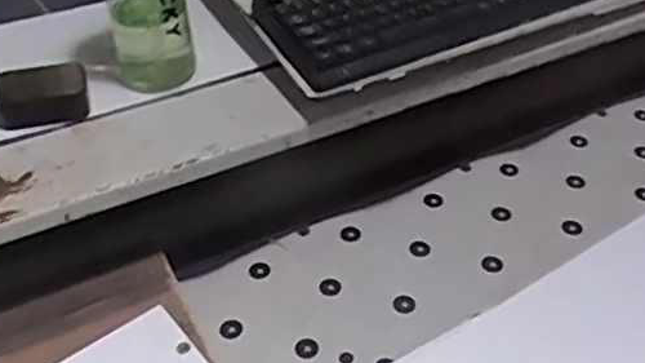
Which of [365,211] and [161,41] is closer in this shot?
[161,41]

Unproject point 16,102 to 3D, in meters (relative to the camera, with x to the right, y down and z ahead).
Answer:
(-0.275, -0.071, 0.662)

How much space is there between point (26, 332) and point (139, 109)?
0.732 feet

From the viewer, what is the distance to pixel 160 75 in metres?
0.71

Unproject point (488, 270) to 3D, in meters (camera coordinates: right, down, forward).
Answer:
(0.158, 0.085, 0.705)

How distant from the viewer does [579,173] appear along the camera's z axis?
2.582ft

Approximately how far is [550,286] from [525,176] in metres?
0.17

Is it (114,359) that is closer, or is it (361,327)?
(114,359)

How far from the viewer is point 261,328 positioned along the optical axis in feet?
2.15

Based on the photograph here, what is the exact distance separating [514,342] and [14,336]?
1.478 ft

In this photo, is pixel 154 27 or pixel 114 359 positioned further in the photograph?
pixel 154 27

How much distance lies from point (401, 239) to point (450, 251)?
1.94 inches

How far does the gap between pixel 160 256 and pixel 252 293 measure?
0.10 metres

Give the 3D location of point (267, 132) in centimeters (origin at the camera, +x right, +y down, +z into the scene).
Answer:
(-5.0, -4.4, 66.8)

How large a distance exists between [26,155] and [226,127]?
17.5cm

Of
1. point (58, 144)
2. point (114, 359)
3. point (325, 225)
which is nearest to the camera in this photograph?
point (114, 359)

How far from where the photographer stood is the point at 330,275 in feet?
2.28

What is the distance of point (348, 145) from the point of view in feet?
4.06

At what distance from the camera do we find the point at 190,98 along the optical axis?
0.69 metres

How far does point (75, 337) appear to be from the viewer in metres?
0.64

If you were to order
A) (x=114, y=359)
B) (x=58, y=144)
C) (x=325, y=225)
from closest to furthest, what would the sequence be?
(x=114, y=359), (x=58, y=144), (x=325, y=225)

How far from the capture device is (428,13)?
722 mm

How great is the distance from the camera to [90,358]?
587 mm
